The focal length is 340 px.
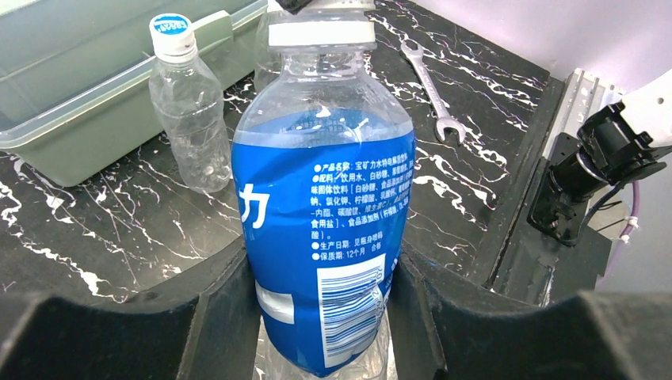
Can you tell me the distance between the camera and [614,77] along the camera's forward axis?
63.0 centimetres

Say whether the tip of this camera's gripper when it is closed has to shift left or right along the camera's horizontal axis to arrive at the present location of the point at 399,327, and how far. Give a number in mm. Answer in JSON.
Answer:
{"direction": "right", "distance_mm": 25}

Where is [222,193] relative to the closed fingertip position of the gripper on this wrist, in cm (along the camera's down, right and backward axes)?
(-1.7, -13.1, -27.5)

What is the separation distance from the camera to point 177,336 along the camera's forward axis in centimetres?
6.1

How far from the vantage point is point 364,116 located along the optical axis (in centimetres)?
9.1

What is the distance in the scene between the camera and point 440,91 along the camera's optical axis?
0.57 meters

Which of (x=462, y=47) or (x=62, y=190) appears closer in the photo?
(x=62, y=190)

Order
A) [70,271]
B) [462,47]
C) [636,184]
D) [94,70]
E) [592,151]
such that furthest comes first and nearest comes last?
1. [462,47]
2. [636,184]
3. [592,151]
4. [70,271]
5. [94,70]

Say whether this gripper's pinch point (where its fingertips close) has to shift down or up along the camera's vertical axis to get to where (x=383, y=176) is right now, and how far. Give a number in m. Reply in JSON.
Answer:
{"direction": "up", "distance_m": 0.022}

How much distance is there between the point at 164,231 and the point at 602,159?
527 millimetres

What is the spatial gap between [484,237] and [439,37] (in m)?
0.41

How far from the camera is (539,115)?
584 millimetres

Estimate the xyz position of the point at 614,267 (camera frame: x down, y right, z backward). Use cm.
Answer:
(10.0, 38.6, -45.8)

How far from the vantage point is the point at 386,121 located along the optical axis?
0.09 m

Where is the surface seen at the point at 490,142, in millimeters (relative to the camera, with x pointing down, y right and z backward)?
(-80, 252, -535)

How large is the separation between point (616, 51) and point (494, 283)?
0.51 metres

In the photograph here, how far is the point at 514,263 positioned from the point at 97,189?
52.4 centimetres

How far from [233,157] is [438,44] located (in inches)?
25.27

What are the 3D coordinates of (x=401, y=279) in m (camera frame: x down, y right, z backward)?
(0.027, 0.023, -0.108)

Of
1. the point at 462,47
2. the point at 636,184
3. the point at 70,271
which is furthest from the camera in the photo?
the point at 462,47

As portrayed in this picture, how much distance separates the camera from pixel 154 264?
0.37 metres

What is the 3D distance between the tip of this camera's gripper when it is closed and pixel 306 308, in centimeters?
5.4

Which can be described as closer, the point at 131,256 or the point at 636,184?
the point at 131,256

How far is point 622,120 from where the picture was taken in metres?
0.39

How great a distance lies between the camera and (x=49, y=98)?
1.028ft

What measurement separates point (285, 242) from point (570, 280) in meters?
0.48

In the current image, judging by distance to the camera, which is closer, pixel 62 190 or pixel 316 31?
pixel 316 31
